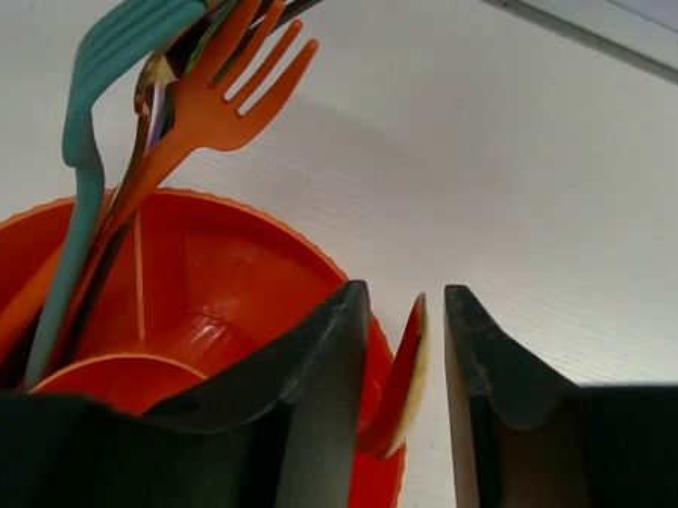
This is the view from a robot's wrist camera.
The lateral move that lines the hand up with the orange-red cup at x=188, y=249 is 7.4 centimeters to the left.
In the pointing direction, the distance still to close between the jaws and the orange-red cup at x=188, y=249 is 3.7 centimeters.
